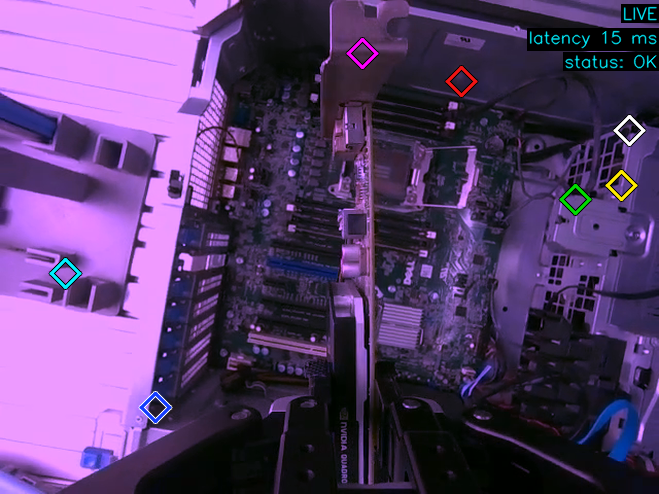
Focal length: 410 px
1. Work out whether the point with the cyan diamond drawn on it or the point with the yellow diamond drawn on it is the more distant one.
point with the cyan diamond drawn on it
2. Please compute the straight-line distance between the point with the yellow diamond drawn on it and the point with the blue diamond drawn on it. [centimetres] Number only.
44.4
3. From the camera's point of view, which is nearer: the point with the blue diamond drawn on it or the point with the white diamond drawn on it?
point with the blue diamond drawn on it
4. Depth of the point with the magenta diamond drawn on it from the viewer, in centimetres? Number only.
11.7
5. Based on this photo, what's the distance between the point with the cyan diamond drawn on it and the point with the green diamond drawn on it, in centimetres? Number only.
52.2
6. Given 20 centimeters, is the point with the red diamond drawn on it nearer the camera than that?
no
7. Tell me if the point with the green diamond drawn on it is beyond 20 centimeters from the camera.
yes
